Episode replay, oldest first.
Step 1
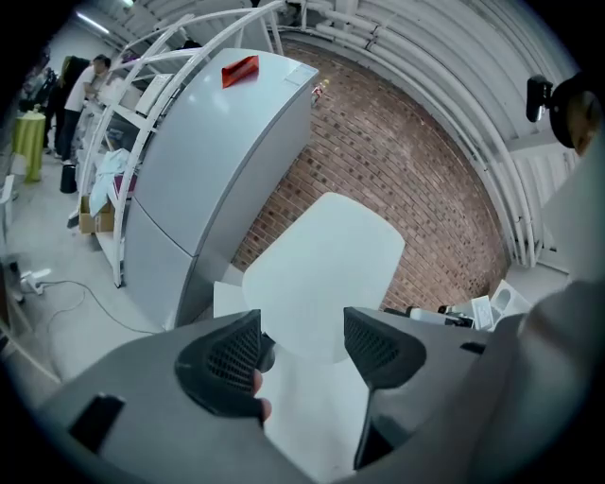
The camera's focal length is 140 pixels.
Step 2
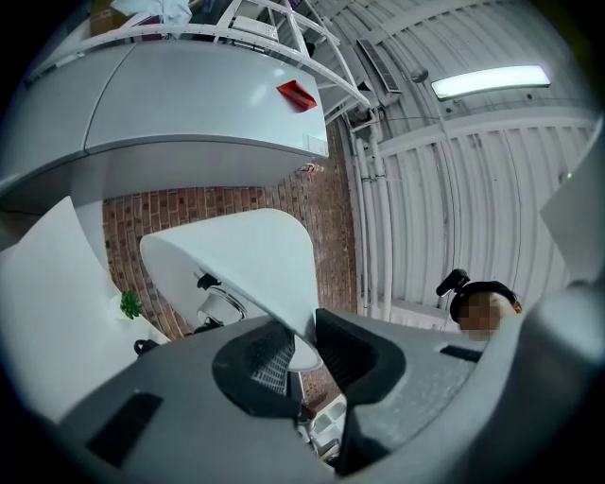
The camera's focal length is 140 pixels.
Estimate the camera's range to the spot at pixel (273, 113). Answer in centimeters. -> About 39.9 centimeters
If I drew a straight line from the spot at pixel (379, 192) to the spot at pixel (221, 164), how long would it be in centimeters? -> About 138.3 centimeters
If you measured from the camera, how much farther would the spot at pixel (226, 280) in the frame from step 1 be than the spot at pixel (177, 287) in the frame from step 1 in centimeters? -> About 59.6 centimeters
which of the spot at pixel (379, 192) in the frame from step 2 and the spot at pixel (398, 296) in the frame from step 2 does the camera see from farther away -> The spot at pixel (398, 296) in the frame from step 2
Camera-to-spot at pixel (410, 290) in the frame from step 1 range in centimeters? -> About 111.1 centimeters
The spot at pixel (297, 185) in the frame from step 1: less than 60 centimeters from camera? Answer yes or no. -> No
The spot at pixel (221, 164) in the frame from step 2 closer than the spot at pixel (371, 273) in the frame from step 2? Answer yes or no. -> Yes
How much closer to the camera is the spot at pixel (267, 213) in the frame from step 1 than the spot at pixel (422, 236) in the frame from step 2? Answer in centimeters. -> 34.8 centimeters
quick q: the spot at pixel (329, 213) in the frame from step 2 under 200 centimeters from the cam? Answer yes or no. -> Yes
